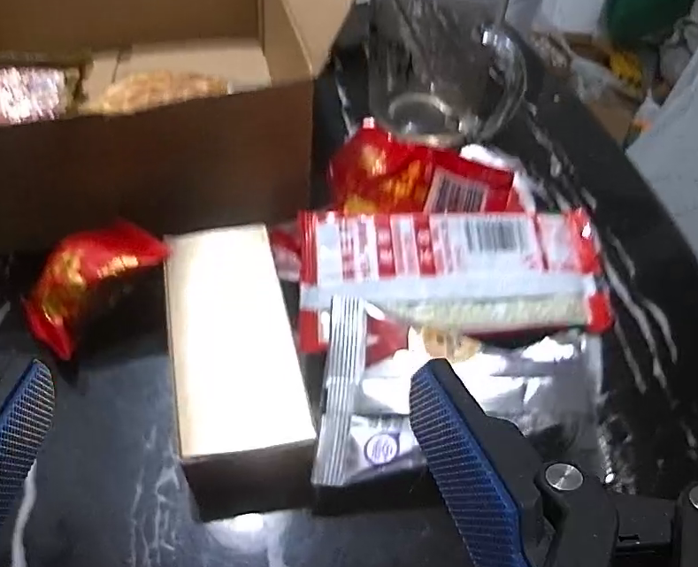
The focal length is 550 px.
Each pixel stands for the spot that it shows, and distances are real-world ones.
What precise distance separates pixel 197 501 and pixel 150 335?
0.265 feet

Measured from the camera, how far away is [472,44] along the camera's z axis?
0.901ft

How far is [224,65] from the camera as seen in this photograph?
386mm

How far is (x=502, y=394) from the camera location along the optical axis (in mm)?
183

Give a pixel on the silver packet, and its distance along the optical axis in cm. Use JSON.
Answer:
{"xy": [385, 407], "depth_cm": 18.3}

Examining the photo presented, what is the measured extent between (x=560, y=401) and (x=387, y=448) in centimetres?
6.3

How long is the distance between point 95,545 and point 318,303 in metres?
0.12

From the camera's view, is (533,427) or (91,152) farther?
(91,152)

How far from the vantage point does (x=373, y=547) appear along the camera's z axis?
182mm

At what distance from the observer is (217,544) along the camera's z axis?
6.93 inches

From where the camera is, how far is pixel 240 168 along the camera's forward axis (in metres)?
0.24

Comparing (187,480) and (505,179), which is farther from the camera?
(505,179)

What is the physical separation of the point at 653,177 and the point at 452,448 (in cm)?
63.9

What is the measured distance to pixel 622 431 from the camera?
0.719ft

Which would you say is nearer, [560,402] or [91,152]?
[560,402]

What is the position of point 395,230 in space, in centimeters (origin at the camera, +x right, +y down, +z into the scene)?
(2.0, -2.1, 22.5)

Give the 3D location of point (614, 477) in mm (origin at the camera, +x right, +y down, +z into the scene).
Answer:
(116, 84, 204)

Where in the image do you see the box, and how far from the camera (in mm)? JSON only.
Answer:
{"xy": [84, 177], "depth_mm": 218}

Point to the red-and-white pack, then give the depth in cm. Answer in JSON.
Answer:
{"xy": [447, 270], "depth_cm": 22.1}

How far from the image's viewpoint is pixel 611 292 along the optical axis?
0.27 m
